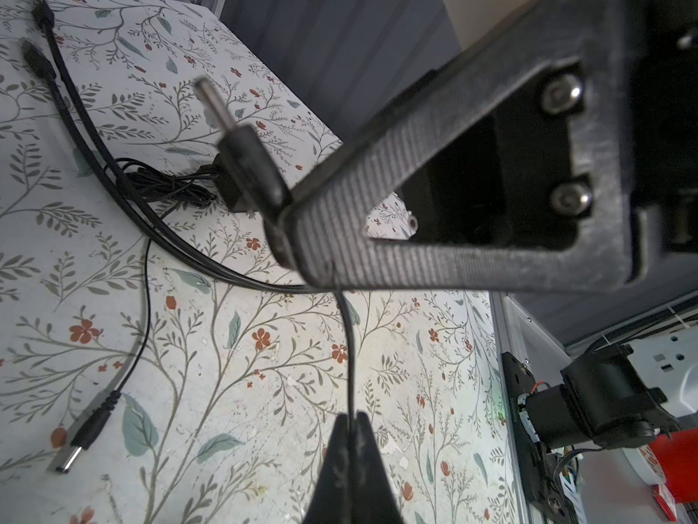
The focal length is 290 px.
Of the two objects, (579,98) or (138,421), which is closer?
(579,98)

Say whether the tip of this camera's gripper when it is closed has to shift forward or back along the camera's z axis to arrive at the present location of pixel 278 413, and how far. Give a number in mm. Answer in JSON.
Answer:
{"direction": "forward", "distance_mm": 117}

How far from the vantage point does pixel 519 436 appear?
367 millimetres

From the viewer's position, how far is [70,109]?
240mm

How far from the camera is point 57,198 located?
19.8cm

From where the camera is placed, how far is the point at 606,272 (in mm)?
72

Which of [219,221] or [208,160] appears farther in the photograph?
[208,160]

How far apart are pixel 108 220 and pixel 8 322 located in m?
0.081

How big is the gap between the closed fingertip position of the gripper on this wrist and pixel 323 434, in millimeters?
147

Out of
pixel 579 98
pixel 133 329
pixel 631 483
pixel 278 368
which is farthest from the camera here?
pixel 631 483

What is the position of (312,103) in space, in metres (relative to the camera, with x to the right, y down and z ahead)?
(-0.072, -0.290, 0.577)

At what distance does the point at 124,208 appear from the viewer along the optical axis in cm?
20.9

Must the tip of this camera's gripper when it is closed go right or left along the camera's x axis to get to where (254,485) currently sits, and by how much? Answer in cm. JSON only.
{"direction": "left", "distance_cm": 5.7}

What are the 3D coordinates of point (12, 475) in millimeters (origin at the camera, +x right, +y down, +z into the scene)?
(-145, 86, 128)

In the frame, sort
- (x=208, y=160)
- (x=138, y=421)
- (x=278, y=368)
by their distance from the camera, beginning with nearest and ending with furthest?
(x=138, y=421), (x=278, y=368), (x=208, y=160)

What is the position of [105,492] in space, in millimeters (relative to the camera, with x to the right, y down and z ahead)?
(-116, 103, 141)

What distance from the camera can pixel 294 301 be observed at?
10.84 inches

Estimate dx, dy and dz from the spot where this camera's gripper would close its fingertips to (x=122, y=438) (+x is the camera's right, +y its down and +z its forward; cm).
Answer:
(-11.8, 3.6, 6.0)

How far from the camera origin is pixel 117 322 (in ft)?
0.593

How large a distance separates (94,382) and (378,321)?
0.244 metres

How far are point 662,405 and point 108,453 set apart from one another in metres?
0.450

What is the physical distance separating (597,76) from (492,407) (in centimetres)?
40.5

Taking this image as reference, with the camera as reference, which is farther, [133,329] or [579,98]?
[133,329]

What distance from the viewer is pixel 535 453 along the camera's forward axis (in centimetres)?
36.4

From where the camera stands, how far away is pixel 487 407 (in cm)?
37.3

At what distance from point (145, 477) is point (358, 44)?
58.7cm

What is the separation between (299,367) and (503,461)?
0.887 feet
